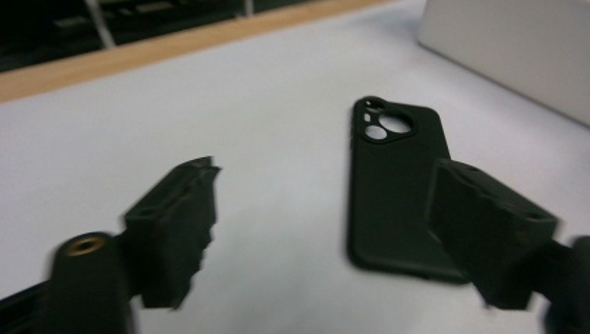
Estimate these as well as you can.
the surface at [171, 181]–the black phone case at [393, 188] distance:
0.162 metres
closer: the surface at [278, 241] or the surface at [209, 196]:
The surface at [209, 196]
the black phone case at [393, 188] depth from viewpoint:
0.207 metres
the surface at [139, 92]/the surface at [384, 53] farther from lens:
The surface at [384, 53]
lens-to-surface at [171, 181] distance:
0.081 metres
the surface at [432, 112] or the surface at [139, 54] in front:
The surface at [432, 112]
